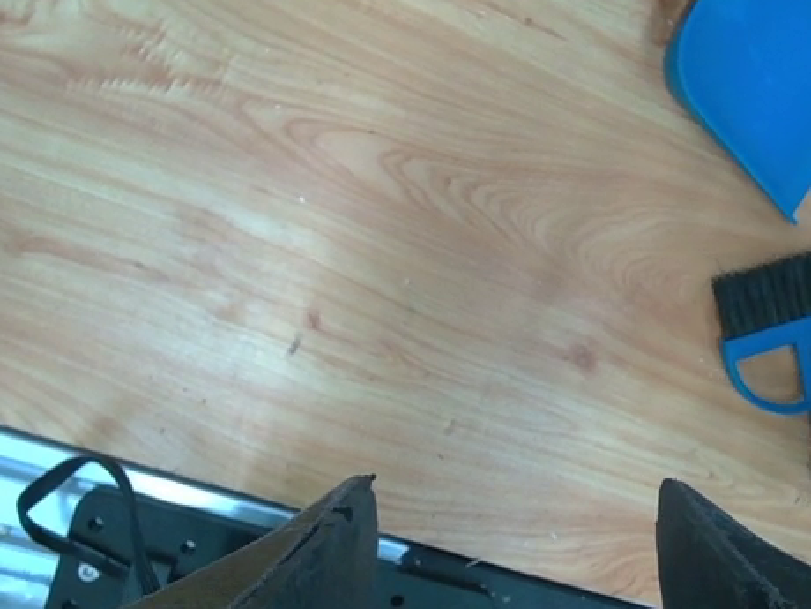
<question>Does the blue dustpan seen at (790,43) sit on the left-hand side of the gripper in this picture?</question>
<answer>No</answer>
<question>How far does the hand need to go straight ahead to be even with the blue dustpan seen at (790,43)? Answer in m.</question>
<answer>0.297 meters</answer>
